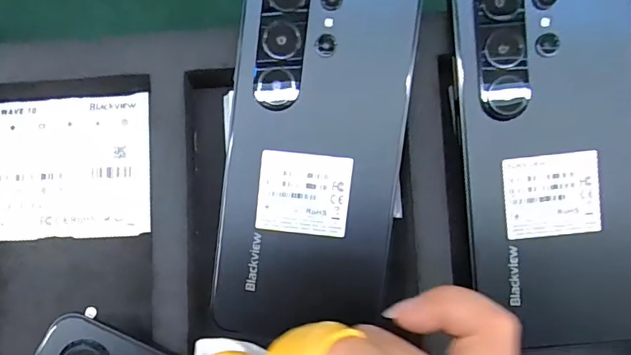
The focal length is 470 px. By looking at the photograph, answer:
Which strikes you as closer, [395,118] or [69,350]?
[69,350]

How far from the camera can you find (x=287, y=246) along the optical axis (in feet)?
0.698

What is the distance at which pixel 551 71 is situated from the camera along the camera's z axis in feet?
0.733

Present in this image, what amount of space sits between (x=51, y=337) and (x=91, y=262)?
0.053m

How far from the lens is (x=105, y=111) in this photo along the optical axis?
23.4 cm

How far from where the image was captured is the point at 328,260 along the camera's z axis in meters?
0.211

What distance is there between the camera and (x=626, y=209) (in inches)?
8.79

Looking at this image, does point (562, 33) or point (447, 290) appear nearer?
point (447, 290)

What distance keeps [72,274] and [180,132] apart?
0.292ft

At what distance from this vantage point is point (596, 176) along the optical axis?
0.224 meters

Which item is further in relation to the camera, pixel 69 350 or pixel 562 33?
pixel 562 33

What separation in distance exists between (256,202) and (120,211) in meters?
0.072

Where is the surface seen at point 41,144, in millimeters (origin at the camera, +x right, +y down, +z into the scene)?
(-139, -17, 227)

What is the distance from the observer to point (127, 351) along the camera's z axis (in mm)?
180

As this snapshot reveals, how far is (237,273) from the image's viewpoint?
210 mm

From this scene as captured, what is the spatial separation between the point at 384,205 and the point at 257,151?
6.2 cm

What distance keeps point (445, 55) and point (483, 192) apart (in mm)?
65

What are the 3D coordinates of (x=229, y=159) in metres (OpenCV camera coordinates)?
(-0.040, -0.008, 0.213)

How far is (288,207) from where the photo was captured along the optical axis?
0.698 feet

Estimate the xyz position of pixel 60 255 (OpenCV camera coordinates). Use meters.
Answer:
(-0.127, 0.039, 0.219)

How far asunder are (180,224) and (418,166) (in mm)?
110
